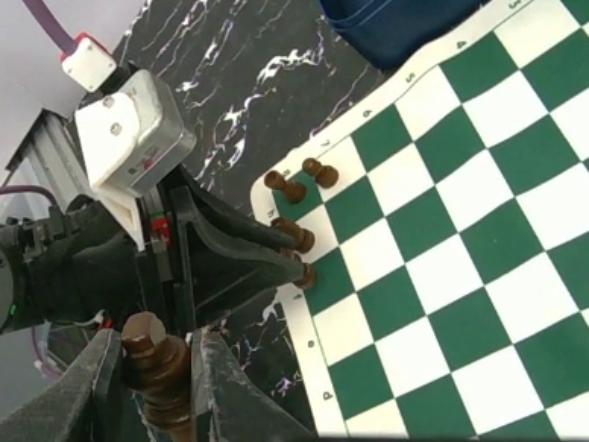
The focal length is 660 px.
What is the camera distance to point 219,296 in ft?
1.260

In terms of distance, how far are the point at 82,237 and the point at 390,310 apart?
0.639 ft

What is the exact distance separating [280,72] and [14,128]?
1.314 ft

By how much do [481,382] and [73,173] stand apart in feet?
1.661

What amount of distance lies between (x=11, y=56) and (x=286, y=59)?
366 mm

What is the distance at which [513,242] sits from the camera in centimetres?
38.4

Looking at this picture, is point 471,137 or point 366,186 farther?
point 366,186

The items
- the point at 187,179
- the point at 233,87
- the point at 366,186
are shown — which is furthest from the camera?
the point at 233,87

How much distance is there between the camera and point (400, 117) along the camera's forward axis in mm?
460

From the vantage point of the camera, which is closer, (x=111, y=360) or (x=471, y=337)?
(x=111, y=360)

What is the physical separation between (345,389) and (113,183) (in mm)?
214

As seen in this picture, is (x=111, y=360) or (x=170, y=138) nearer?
(x=111, y=360)

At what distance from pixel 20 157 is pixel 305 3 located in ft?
1.461

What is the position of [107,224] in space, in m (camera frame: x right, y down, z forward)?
(-0.095, 0.001, 0.324)

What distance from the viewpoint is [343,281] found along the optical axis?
44.3cm

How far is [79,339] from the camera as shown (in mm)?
612

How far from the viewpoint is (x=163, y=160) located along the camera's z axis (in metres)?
0.284

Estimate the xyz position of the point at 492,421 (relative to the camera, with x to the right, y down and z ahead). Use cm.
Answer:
(10.2, 10.6, 35.7)

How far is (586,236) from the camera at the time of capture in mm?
363

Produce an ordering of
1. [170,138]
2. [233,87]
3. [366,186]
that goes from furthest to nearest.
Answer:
[233,87], [366,186], [170,138]

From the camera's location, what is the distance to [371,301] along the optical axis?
426 mm

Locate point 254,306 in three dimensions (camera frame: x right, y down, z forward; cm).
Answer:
(-3.1, 6.3, 48.6)

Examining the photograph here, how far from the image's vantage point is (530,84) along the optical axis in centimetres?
41.1
